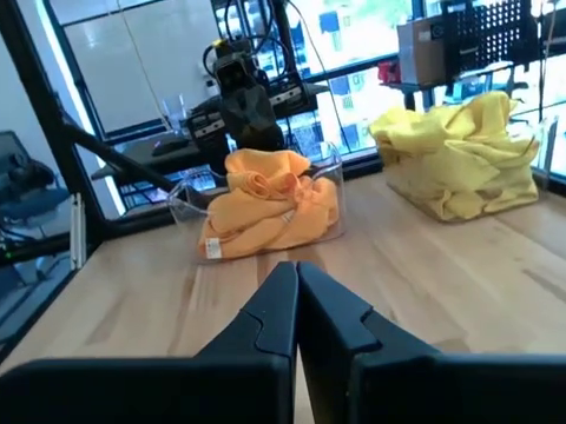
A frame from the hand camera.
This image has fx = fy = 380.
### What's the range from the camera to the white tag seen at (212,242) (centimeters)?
55.8 centimeters

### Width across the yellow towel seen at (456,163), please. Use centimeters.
14.9 centimeters

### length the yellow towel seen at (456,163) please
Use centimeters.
21.1 centimeters

